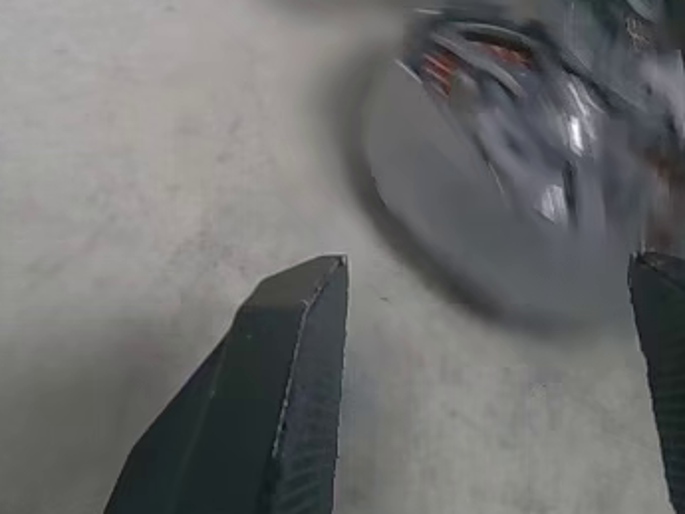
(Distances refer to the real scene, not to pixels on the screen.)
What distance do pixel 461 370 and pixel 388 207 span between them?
0.04m

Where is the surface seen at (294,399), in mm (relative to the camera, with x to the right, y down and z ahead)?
(-4, 13, 73)

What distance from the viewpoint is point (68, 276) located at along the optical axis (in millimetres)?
143

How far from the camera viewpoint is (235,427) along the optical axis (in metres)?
0.07

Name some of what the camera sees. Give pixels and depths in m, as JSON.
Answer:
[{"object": "housing", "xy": [533, 199], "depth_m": 0.168}]

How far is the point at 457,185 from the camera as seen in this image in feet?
0.57

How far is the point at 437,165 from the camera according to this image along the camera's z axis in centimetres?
17.4

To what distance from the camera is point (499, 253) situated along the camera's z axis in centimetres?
17.5

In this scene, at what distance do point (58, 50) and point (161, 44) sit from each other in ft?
0.08

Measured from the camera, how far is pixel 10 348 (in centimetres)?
13.1

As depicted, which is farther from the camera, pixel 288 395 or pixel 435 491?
pixel 435 491

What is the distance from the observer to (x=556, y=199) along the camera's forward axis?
0.17 m

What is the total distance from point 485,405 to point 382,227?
0.05 meters

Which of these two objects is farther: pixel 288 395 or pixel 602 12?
pixel 602 12

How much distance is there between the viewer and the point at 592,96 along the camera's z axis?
0.562ft

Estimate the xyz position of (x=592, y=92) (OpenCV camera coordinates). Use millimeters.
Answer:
(56, -37, 172)

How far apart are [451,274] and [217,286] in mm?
58

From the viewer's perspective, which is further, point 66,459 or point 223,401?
point 66,459
